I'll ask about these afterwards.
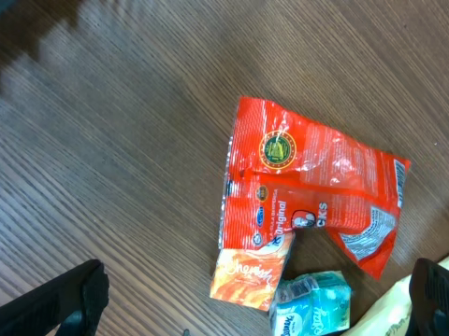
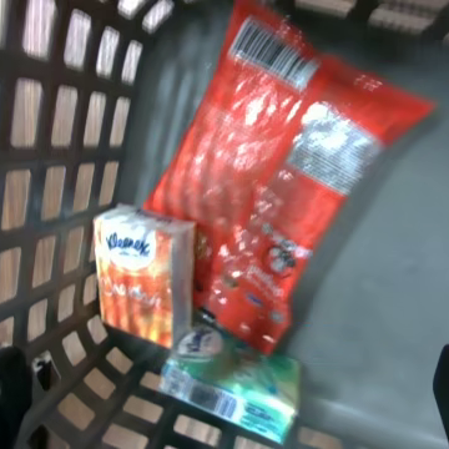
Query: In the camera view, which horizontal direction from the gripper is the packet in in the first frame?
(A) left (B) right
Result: B
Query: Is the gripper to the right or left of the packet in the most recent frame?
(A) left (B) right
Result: B
